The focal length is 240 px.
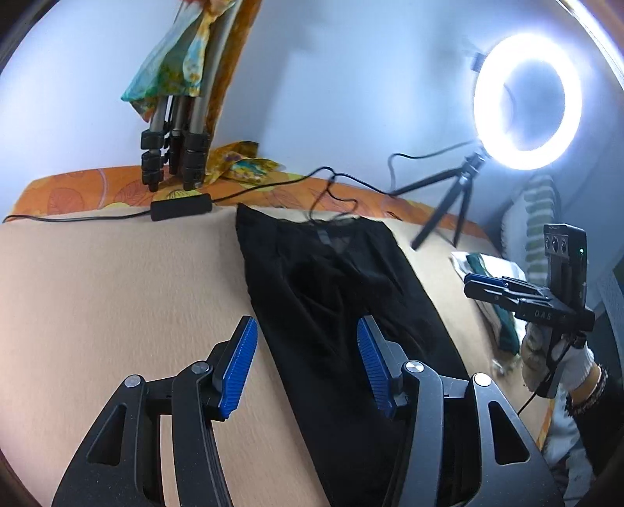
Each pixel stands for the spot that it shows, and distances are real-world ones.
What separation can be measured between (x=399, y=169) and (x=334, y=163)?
14.5cm

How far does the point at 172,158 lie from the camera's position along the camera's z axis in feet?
0.761

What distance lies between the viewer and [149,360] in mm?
128

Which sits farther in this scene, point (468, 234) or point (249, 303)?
point (468, 234)

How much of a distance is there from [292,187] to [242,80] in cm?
16.7

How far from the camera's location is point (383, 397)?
2.69 inches

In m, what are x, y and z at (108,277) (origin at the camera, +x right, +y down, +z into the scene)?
(-0.166, 0.014, 0.149)

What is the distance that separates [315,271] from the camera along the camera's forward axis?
225mm

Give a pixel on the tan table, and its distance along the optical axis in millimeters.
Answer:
[117, 281], 151 millimeters

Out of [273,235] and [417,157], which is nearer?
[273,235]

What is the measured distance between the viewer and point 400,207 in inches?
17.36

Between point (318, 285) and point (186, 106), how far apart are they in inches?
9.12

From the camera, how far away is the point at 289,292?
7.66 inches

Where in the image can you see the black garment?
[335, 296]

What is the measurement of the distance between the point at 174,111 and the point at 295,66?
160 mm

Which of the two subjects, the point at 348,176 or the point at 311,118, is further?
the point at 348,176

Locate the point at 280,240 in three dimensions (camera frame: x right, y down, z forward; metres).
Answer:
(-0.027, -0.020, 0.237)

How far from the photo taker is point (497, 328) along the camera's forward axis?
0.276 metres

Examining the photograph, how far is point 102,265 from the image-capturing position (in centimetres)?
15.1
